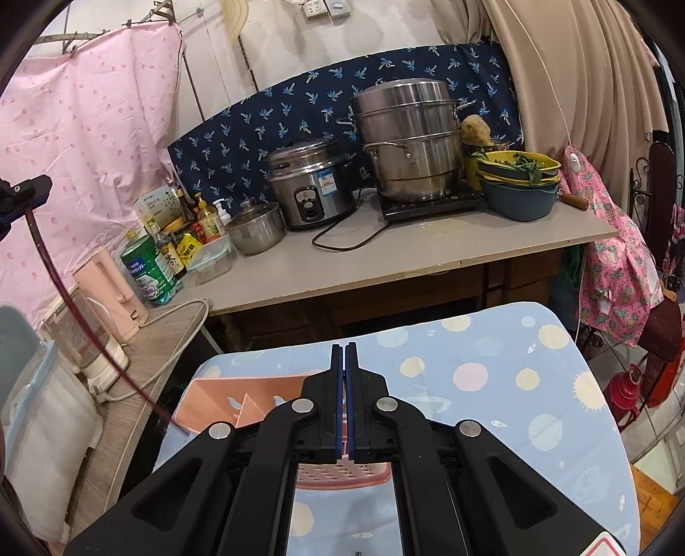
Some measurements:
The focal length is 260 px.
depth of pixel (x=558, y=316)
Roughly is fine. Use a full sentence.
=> Seen from the camera, pixel (x=558, y=316) lies at a depth of 70 cm.
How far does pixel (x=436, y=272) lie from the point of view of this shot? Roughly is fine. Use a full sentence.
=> The depth of pixel (x=436, y=272) is 52 cm.
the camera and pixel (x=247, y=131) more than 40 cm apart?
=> yep
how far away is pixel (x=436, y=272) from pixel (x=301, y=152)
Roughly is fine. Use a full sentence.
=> The distance from pixel (x=301, y=152) to pixel (x=436, y=272) is 49 cm.
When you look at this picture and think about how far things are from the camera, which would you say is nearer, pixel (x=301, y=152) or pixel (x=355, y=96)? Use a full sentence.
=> Of the two, pixel (x=301, y=152) and pixel (x=355, y=96), the one nearest the camera is pixel (x=355, y=96).
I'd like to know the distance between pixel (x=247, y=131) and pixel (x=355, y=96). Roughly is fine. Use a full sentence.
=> The distance from pixel (x=247, y=131) to pixel (x=355, y=96) is 52 cm.
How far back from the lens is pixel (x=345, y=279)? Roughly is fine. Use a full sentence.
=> Along the camera's viewing axis, pixel (x=345, y=279) is 53 cm out.
